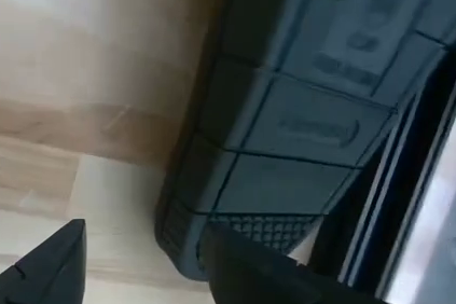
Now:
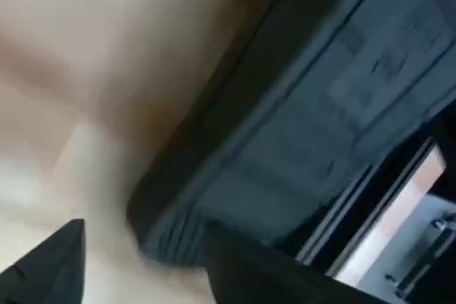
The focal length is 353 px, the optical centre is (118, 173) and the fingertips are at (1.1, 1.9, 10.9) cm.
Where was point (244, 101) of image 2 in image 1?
[237, 88]
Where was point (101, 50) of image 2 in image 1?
[82, 82]
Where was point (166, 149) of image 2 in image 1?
[173, 159]
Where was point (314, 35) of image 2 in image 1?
[287, 1]
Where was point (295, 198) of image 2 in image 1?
[325, 174]
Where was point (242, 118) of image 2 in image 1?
[240, 106]
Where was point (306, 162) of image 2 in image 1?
[325, 129]
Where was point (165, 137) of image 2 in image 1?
[171, 148]
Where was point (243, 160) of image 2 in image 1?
[253, 148]
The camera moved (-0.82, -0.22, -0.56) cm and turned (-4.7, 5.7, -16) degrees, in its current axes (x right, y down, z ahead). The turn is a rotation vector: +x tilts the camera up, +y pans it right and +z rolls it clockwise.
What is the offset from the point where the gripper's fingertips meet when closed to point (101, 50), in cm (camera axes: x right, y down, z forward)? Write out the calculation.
In image 1: (82, 82)
Lens distortion: small
Corrected for the turn = (82, 82) rotated by (4.7, -5.7, 16) degrees = (77, 38)
Parallax in x = 77 - 101 = -24 px
Pixels from centre = 77 - 118 = -41 px
Depth = (focal length * move right - pixels from centre * move ahead) / parallax = (353 * (-0.82) - (-41) * (-0.56)) / (-24) = (-289.46 - 22.96) / (-24) = -312.42 / (-24) = 13.0 cm
Right of the camera = (x - centre x) * depth / focal length = (101 - 118) * 13.0 / 353 = -0.6 cm
Down from the camera = (y - centre y) * depth / focal length = (50 - 173) * 13.0 / 353 = -4.5 cm
Offset = (right, down, depth) - fingertips = (-0.6, -4.5, 13.0) - (1.1, 1.9, 10.9) = (-1.7, -6.4, 2.1) cm
Between the fingers? no
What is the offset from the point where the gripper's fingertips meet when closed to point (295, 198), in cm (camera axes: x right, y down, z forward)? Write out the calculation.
In image 1: (325, 174)
Lens distortion: small, but the point shifts too little to triangulate reliably
Depth by eye: about 16.6 cm
Right of the camera = (x - centre x) * depth / focal length = (295 - 118) * 16.6 / 353 = 8.3 cm
Down from the camera = (y - centre y) * depth / focal length = (198 - 173) * 16.6 / 353 = 1.2 cm
Offset = (right, down, depth) - fingertips = (8.3, 1.2, 16.6) - (1.1, 1.9, 10.9) = (7.2, -0.7, 5.7) cm
Between the fingers? no
